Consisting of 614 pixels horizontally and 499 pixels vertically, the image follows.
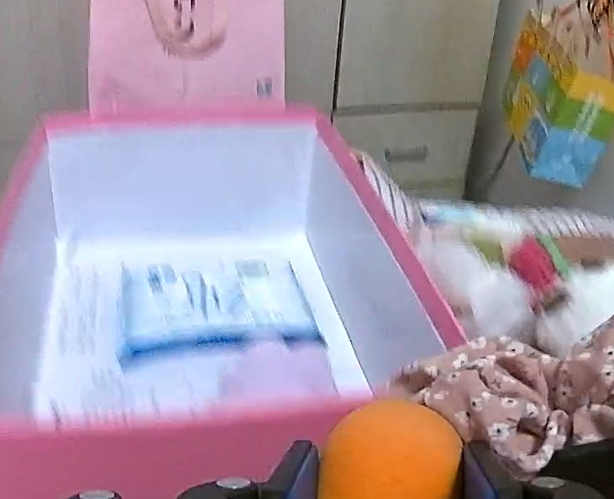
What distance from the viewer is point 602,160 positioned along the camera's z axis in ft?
3.18

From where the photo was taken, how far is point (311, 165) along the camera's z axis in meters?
0.47

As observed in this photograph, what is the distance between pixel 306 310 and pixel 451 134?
1059 mm

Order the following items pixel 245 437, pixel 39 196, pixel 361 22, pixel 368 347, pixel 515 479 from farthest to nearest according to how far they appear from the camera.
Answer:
pixel 361 22
pixel 39 196
pixel 368 347
pixel 245 437
pixel 515 479

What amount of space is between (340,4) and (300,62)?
0.14 m

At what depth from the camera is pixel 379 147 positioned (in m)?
1.33

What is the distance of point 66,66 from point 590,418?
1.07m

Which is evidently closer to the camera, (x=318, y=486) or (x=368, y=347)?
(x=318, y=486)

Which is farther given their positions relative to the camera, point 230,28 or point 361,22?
point 361,22

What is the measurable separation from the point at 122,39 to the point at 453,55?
2.258 ft

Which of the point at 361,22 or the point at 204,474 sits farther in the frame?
the point at 361,22

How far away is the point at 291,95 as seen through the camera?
3.925 ft

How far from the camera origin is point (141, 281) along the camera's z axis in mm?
406

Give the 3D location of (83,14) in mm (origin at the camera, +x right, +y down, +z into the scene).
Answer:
(-391, -407, 982)

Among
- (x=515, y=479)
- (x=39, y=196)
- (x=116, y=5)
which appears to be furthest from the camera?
(x=116, y=5)

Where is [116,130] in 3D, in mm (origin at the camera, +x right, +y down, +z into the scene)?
(-136, -86, 427)

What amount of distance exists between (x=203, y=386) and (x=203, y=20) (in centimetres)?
75.7

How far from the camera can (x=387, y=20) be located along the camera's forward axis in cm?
117.4

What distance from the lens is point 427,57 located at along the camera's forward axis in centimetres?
124.5

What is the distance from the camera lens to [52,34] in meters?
0.98

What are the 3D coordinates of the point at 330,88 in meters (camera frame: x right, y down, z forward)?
(0.042, -0.320, 1.217)

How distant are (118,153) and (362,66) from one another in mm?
864

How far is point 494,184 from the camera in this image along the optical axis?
1374 millimetres
